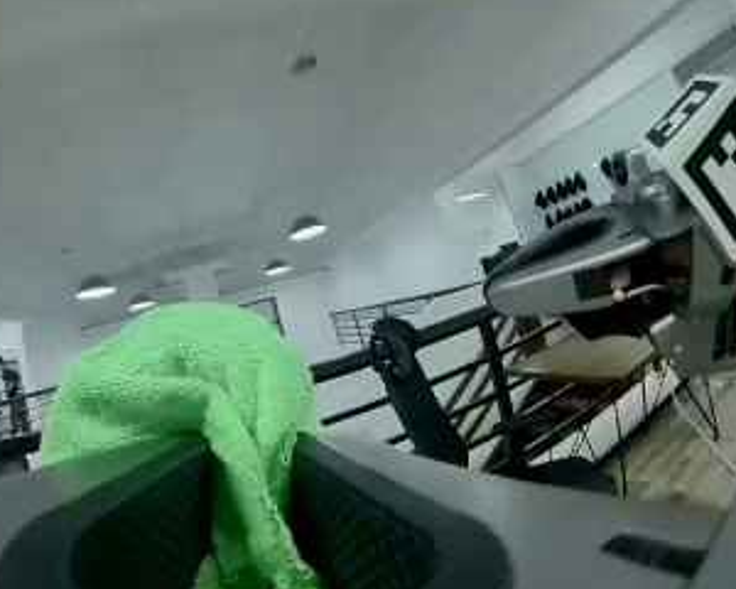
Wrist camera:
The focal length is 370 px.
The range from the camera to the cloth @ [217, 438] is 0.09 meters.
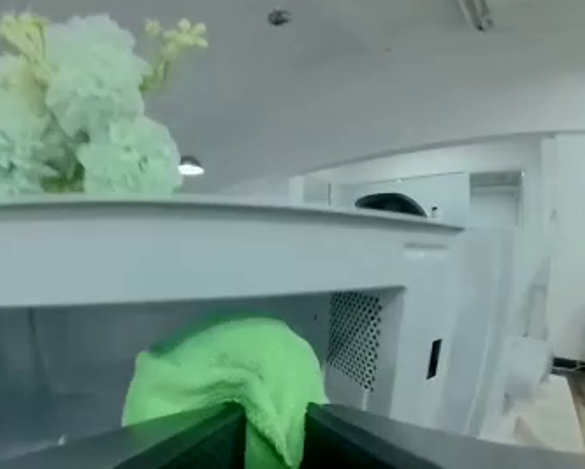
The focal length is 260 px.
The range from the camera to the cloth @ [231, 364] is 0.09 meters.
